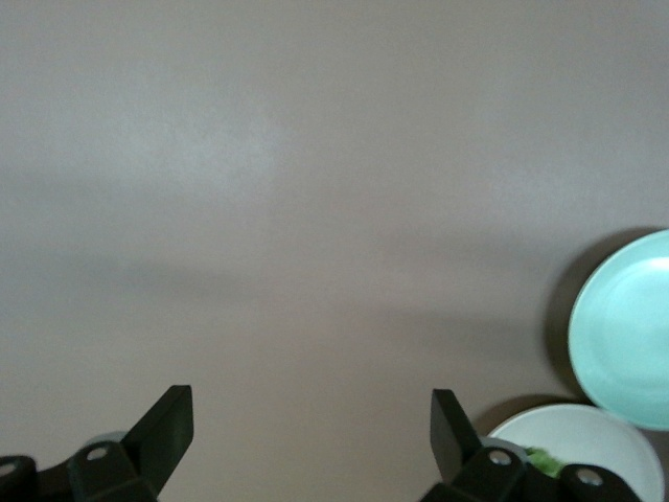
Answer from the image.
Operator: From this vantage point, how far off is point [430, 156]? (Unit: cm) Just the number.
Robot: 39.1
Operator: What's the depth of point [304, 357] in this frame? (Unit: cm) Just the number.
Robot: 42.5
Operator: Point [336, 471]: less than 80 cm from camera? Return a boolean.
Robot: true
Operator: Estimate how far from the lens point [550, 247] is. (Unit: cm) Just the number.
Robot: 40.0
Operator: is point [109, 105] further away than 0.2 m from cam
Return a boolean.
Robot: true
